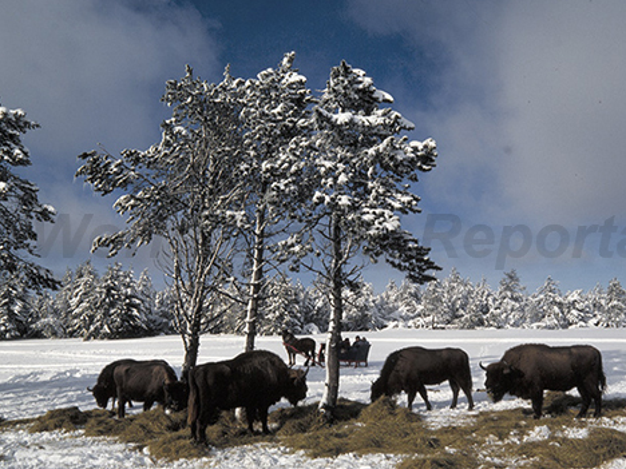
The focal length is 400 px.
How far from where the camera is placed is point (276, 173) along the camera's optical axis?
1162cm

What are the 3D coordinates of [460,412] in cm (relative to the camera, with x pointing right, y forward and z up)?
(431, 1112, -516)

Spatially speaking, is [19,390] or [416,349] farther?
[19,390]

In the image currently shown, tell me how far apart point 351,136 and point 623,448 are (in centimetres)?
953

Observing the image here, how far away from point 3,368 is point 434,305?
61468mm

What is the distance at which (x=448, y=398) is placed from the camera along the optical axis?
1343 centimetres

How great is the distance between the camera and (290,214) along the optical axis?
11.9 meters

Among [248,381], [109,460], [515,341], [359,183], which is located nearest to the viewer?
[109,460]

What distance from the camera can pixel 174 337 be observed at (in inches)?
1828

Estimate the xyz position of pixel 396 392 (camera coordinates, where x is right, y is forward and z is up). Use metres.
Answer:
(2.63, 12.11, -4.90)

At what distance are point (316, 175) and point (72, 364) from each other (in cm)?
2667

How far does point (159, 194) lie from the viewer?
1243 centimetres

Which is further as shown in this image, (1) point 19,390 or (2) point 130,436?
(1) point 19,390

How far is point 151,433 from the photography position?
10.2 metres

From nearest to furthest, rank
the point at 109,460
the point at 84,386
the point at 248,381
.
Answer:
the point at 109,460 → the point at 248,381 → the point at 84,386

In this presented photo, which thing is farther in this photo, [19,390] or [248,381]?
[19,390]

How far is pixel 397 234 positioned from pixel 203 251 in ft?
19.1

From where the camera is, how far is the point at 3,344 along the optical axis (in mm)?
51459

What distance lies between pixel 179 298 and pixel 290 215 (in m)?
3.88

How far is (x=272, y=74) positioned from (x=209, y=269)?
22.9ft

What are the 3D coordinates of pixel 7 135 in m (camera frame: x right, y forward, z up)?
(-11.74, 16.57, 3.84)

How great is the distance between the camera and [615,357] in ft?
67.9

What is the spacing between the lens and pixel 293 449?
324 inches
